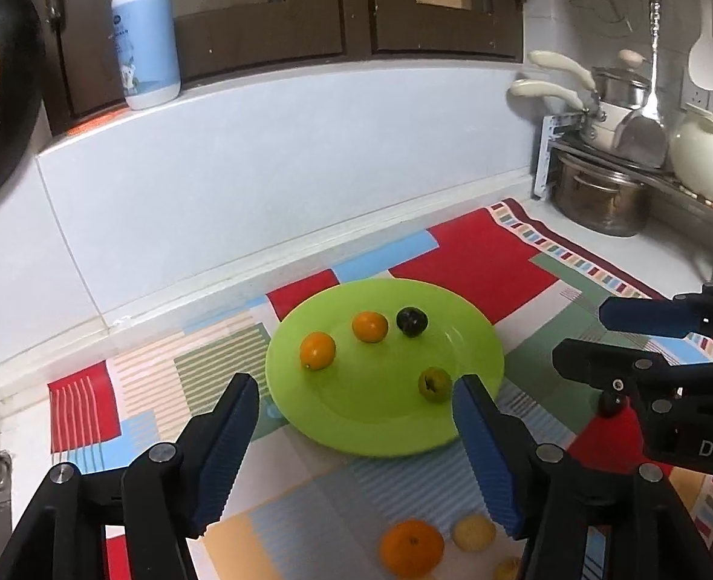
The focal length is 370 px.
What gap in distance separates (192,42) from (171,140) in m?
0.126

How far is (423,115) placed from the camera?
17.23 inches

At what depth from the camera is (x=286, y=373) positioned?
1.058 ft

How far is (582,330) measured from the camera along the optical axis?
357mm

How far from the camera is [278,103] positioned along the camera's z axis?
334 mm

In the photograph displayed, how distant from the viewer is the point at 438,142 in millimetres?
475

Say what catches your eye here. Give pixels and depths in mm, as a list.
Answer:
- round lime-green plate [387,409]: 299 mm

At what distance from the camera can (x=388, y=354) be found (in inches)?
13.81

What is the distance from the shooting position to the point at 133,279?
13.31 inches

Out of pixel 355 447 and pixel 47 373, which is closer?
pixel 355 447

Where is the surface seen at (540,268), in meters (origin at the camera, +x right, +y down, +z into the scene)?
(0.248, -0.028, 0.455)

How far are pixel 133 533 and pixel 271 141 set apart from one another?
366 mm

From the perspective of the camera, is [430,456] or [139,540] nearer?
[139,540]

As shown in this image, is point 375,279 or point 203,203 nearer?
point 203,203

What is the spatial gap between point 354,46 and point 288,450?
460 mm

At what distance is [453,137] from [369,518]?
475mm

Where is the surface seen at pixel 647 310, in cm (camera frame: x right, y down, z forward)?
(14.6, 1.1, 14.4)

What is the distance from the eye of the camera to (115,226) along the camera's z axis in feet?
0.990
